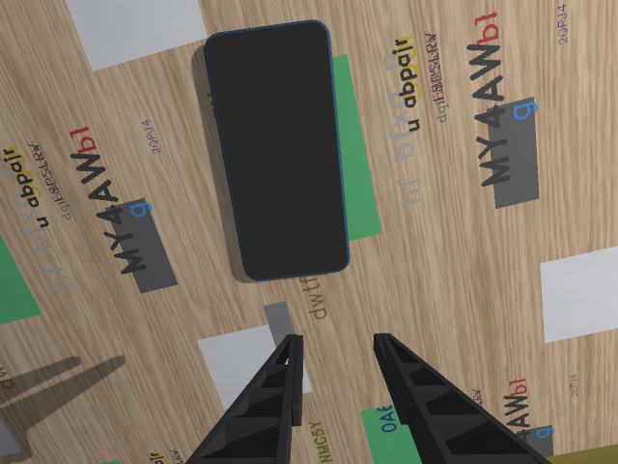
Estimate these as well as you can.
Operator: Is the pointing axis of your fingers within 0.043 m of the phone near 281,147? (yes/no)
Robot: no
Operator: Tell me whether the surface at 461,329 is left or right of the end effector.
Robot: To reach the surface at 461,329, the hand has to go right.
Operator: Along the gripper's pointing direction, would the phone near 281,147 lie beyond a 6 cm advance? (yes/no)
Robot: yes
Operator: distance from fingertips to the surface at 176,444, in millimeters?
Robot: The gap from the gripper tips to the surface at 176,444 is around 239 mm.
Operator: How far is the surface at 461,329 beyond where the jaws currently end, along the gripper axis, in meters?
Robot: Depth-wise, along the approach, the surface at 461,329 lies in front of the fingers by 0.104 m.
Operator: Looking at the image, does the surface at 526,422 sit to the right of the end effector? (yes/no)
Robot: yes
